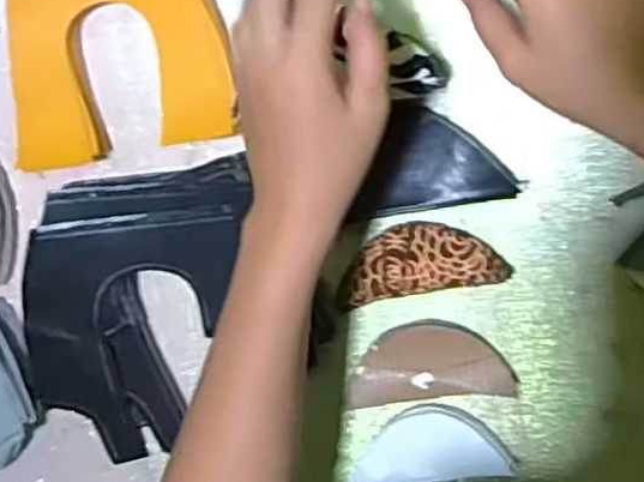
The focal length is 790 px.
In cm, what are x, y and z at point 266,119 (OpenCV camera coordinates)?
(-2.5, -5.6, 37.0)

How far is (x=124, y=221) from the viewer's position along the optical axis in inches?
21.76

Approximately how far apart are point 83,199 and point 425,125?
0.233 m

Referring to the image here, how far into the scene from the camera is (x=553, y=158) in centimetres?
51.2

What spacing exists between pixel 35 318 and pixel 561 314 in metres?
0.358

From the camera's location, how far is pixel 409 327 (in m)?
0.547

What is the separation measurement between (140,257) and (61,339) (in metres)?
0.082

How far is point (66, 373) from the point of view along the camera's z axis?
0.580m

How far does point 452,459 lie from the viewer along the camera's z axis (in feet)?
1.757

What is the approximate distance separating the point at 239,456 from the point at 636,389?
28.5 centimetres

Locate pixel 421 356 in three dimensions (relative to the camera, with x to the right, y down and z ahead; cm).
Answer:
(6.9, 8.0, 54.2)

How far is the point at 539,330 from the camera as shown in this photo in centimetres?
52.9

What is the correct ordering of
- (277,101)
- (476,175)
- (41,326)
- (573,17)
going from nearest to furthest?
(573,17)
(277,101)
(476,175)
(41,326)

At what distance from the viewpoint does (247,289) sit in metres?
0.396

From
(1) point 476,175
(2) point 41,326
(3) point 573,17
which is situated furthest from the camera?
(2) point 41,326

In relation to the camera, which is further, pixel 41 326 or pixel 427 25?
pixel 41 326

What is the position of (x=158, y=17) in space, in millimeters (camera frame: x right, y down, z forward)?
(-105, -147, 533)

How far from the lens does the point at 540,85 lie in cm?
33.8

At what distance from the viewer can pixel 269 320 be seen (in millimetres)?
388

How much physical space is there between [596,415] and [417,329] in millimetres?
137

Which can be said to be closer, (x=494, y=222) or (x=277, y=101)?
(x=277, y=101)

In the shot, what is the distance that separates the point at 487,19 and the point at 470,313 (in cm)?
23.8
